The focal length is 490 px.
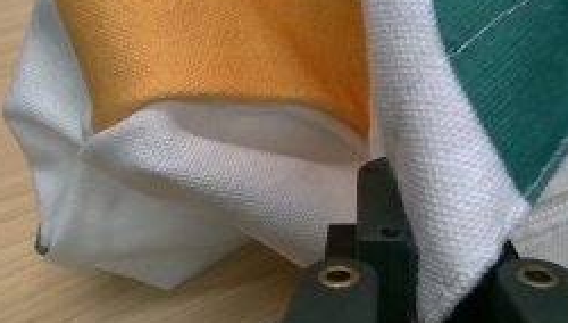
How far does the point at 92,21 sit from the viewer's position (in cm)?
11.6

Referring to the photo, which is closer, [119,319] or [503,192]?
[503,192]

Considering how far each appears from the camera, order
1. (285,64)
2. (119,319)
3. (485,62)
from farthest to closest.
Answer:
(119,319) → (285,64) → (485,62)

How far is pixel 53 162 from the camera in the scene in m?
0.133

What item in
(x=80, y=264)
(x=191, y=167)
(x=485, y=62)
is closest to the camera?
(x=485, y=62)

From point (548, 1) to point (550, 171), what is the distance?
0.033 metres

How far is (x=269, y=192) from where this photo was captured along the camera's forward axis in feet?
0.346

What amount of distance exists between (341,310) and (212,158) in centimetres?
4.7

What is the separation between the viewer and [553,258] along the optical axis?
0.097m

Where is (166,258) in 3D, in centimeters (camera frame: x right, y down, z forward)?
(-3.9, 3.3, 17.7)

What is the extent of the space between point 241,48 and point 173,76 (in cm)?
1.8

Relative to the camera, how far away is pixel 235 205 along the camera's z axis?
10.2 cm

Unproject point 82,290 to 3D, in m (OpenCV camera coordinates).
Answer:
(-0.076, 0.049, 0.201)

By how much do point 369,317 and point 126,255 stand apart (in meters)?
0.122

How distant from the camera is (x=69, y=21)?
4.75 inches

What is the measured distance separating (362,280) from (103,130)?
7.4 cm

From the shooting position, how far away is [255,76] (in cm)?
12.0

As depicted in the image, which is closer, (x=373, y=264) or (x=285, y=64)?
(x=373, y=264)

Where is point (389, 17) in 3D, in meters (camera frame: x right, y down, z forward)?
(0.016, -0.022, 0.073)

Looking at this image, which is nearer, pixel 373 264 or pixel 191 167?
pixel 373 264

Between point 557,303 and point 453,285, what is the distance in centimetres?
1.6

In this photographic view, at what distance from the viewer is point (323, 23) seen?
0.132 metres

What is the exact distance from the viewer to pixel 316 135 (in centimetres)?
11.6
